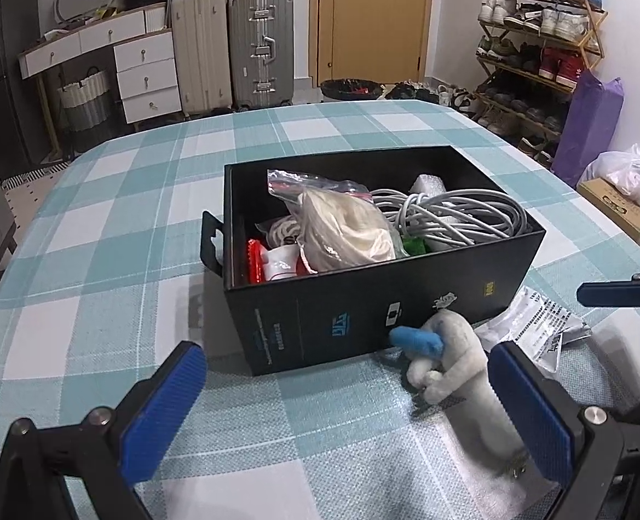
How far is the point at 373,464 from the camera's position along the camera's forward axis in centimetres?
14.5

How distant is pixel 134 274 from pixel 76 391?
109 millimetres

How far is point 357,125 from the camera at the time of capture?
1.546 feet

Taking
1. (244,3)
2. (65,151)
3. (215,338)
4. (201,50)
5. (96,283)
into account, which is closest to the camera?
(215,338)

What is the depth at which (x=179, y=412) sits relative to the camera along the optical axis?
0.088m

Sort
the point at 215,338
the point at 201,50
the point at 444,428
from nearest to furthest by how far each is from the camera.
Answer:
the point at 444,428
the point at 215,338
the point at 201,50

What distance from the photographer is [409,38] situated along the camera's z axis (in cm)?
208.0

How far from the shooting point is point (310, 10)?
5.920 feet

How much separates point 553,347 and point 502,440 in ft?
0.239

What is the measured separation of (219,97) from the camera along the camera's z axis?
1.671 m

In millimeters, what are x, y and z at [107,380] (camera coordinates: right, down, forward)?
(-138, 78, 174)

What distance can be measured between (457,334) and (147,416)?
147 mm

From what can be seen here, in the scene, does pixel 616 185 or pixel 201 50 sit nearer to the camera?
pixel 616 185

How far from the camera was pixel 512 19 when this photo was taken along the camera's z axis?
1.054 m

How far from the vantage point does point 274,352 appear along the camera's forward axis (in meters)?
0.171

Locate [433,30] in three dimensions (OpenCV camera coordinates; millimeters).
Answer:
(840, -1769, 2039)

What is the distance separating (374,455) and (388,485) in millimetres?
18

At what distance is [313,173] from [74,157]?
80.48 inches

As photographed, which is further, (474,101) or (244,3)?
(474,101)

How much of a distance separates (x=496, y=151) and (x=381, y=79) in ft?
7.394

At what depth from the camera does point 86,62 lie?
1.479 metres

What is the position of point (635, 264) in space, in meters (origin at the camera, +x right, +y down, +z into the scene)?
(0.335, 0.010, 0.240)

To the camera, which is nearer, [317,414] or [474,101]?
[317,414]
